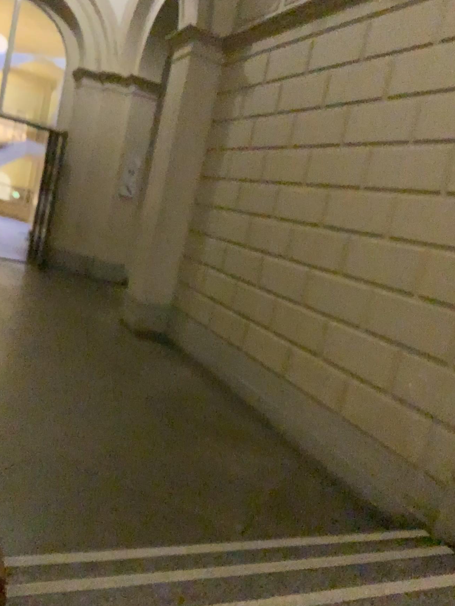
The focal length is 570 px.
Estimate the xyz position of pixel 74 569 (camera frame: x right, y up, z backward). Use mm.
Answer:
(-487, -848, -1812)

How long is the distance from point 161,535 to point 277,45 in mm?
3949

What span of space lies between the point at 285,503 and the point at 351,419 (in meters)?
0.69

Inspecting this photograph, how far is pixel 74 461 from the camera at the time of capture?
2901mm

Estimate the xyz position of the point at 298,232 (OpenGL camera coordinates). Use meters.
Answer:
(0.51, 0.51, -4.09)

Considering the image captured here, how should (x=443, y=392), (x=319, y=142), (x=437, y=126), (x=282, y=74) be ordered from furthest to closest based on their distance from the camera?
1. (x=282, y=74)
2. (x=319, y=142)
3. (x=437, y=126)
4. (x=443, y=392)

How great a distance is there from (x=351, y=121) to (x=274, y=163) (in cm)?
91

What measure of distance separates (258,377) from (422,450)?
1.62 metres

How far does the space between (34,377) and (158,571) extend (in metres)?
2.49

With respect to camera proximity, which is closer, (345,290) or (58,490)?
(58,490)

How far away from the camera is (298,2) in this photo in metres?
4.45

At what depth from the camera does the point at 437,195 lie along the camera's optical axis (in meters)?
2.99

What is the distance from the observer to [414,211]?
3.13m

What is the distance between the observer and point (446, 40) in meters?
3.06

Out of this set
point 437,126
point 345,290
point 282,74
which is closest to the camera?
point 437,126

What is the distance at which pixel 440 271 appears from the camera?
9.54 ft

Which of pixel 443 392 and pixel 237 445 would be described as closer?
pixel 443 392

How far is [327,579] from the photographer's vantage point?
77.3 inches

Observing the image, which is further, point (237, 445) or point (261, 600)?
point (237, 445)

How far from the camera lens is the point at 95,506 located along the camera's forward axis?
8.25 ft

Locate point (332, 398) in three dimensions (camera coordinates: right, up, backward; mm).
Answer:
(654, -593, -3545)

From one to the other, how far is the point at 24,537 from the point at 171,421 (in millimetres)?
1664

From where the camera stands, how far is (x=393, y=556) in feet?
7.01
